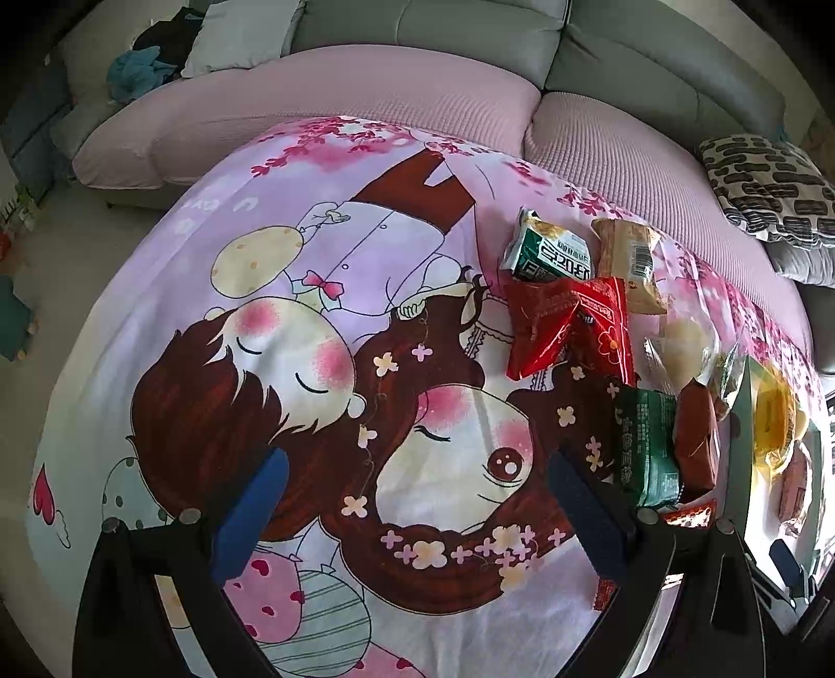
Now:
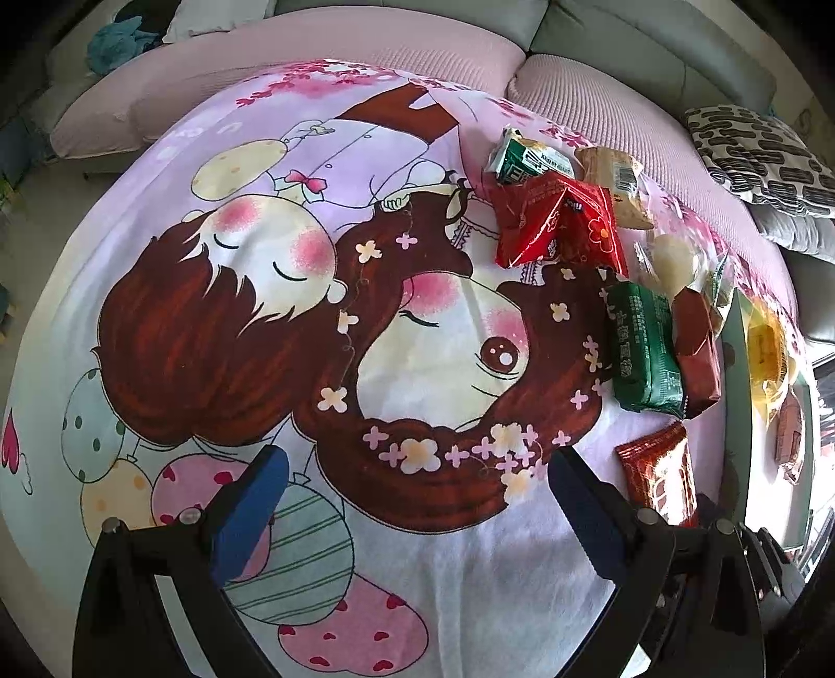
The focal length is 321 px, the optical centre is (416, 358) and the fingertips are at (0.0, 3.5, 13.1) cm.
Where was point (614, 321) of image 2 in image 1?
[620, 427]
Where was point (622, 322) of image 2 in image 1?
[627, 429]
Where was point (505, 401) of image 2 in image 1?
[508, 506]
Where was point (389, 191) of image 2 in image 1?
[405, 295]
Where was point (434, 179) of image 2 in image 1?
[449, 279]
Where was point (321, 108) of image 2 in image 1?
[337, 185]
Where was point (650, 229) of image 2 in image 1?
[663, 314]
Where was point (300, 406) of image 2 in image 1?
[327, 512]
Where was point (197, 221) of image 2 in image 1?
[219, 320]
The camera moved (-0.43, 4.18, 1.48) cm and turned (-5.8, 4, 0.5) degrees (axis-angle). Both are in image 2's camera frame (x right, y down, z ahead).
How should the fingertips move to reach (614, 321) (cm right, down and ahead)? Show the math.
Same point in image 1: (620, 427)
Lens distortion: too large to triangulate
Estimated depth: about 16.5 cm
Right of the camera: about 11.9 cm
Down from the camera: about -2.2 cm
From the fingertips = (right, down, depth) - fingertips = (11.9, -2.2, 16.5) - (0.0, 3.5, 13.1) = (11.9, -5.7, 3.4) cm
Would the fingertips close on that exact spot? no
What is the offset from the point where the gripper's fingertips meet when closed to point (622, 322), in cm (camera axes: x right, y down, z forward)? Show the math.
Same point in image 1: (627, 429)
Lens distortion: too large to triangulate
Estimated depth: about 15.8 cm
Right of the camera: about 12.0 cm
Down from the camera: about -2.1 cm
From the fingertips = (right, down, depth) - fingertips = (12.0, -2.1, 15.8) - (0.0, 3.5, 13.1) = (12.0, -5.6, 2.7) cm
Would the fingertips close on that exact spot? no
